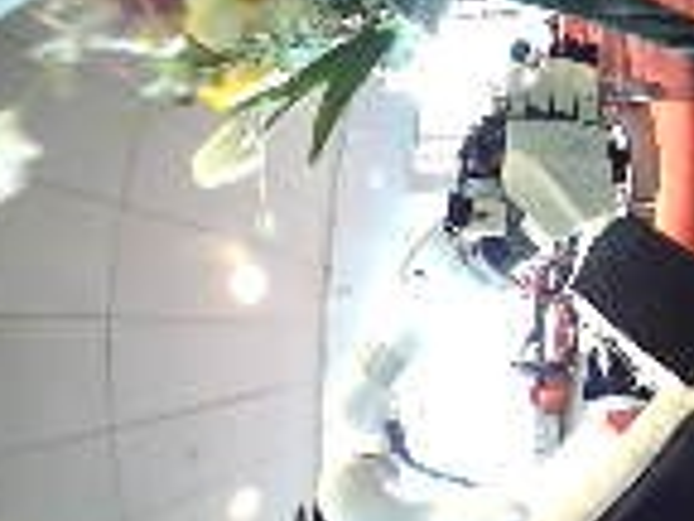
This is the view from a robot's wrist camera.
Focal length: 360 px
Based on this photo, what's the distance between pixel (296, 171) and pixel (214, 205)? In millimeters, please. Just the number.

933

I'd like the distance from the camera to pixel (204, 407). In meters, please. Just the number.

2.044

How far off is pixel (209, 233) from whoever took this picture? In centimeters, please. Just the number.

222.1

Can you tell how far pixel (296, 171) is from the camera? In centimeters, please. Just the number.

302.2

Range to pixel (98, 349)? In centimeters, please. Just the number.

153.5

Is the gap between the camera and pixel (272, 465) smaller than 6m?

yes

